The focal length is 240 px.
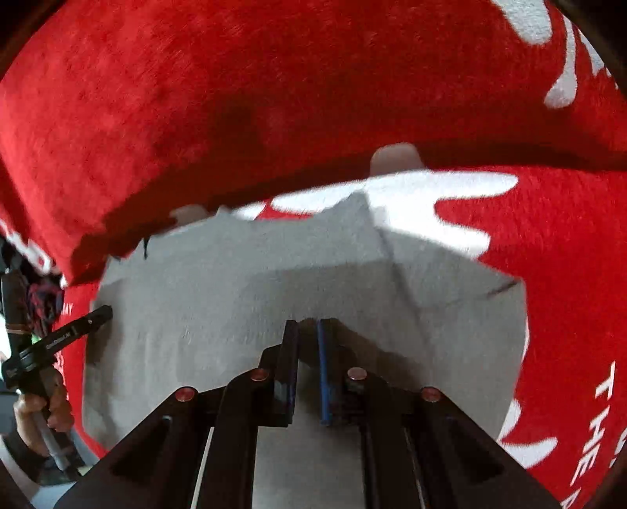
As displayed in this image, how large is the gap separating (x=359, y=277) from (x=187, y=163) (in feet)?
0.389

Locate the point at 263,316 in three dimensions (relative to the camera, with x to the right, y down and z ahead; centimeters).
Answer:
(-2.6, 2.7, 13.1)

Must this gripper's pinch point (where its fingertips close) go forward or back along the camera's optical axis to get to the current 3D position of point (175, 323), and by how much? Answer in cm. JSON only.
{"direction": "forward", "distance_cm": 2.6}

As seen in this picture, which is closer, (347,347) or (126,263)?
(347,347)

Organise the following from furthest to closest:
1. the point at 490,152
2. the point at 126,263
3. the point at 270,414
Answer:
the point at 126,263
the point at 490,152
the point at 270,414

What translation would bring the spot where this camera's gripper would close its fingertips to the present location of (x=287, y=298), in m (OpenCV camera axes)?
(-0.013, -0.020, 0.001)

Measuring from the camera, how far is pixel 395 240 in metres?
0.121

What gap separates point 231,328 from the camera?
5.32 inches

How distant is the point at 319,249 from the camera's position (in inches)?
5.14

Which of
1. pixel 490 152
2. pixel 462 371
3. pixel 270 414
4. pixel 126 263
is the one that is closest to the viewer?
pixel 270 414

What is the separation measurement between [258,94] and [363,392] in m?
0.123

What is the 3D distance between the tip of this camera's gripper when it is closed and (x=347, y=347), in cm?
2.6

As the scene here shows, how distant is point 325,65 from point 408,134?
0.206 feet

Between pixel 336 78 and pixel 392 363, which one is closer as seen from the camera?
pixel 336 78

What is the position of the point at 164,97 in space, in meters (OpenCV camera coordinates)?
(-0.064, -0.076, 0.073)

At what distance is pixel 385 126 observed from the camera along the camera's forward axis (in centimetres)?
10.8

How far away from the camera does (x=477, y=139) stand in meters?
0.105

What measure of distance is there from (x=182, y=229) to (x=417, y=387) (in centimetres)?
21.3

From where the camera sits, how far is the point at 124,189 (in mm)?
130

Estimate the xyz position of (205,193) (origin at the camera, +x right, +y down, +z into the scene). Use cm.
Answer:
(-7.5, -5.3, 15.8)

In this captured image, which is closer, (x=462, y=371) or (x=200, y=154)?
(x=462, y=371)

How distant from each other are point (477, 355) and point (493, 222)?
76mm

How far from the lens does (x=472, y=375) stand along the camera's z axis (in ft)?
0.282

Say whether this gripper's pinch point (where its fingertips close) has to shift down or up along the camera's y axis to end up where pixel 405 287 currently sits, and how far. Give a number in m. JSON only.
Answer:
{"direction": "up", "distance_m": 0.026}

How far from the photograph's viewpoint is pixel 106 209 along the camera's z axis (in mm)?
146

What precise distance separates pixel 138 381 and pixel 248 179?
192 mm

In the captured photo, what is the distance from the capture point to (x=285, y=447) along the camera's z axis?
103mm
